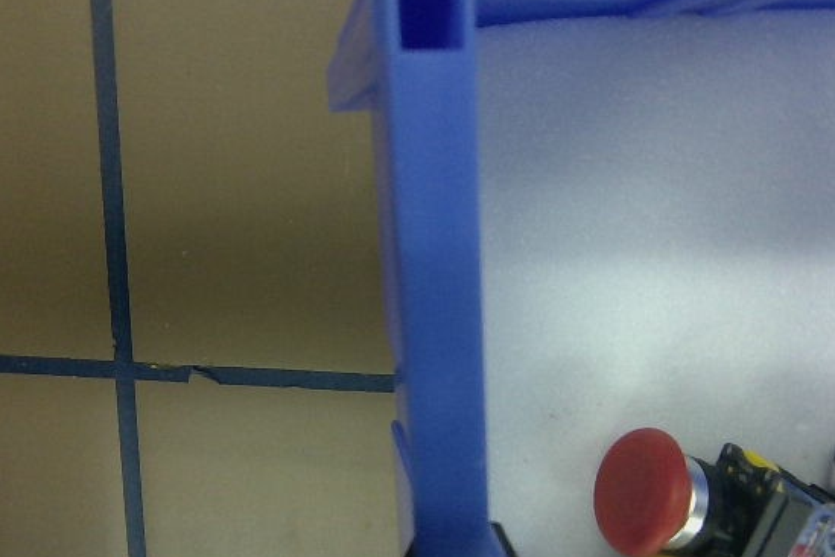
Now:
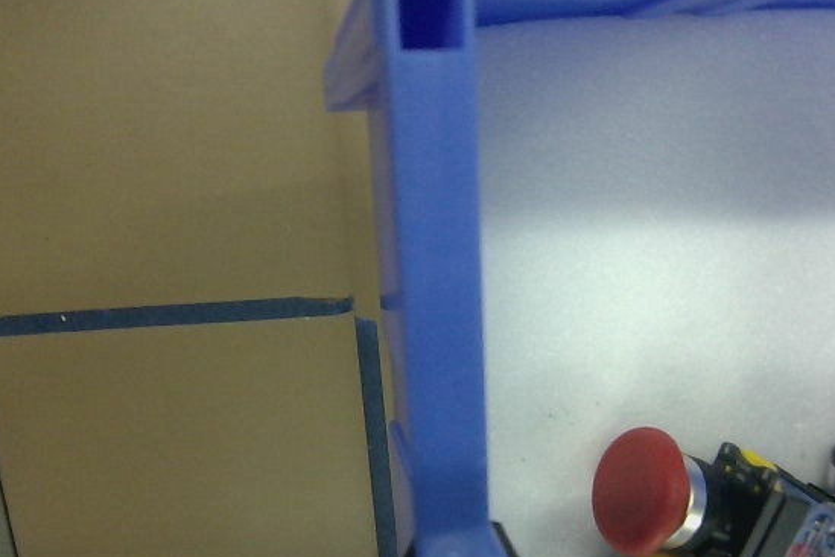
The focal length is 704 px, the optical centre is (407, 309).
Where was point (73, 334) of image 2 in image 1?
out of view
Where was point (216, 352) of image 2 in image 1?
out of view
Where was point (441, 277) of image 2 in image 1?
moved
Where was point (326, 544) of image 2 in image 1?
[47, 143]
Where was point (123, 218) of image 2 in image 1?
out of view
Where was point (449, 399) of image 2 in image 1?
moved
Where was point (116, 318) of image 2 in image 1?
out of view
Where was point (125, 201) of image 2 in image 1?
out of view
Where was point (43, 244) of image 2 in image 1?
out of view
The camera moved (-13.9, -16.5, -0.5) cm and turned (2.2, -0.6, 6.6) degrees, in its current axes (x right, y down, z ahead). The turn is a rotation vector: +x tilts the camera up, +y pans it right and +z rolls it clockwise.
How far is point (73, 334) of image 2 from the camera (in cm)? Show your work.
In image 1: out of view, so can't triangulate
Estimated depth ≈ 33.3 cm
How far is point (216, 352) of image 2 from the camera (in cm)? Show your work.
In image 1: out of view, so can't triangulate
Estimated depth ≈ 33.3 cm
